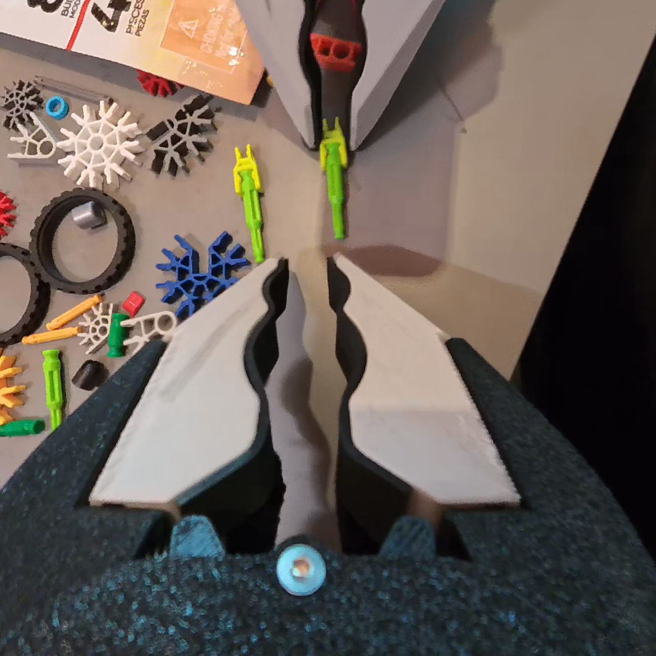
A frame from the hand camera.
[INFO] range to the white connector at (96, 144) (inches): 6.7
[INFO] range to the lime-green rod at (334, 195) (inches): 6.0
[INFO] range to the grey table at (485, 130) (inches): 6.1
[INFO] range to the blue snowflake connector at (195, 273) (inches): 6.3
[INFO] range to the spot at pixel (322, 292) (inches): 6.3
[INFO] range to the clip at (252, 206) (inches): 6.2
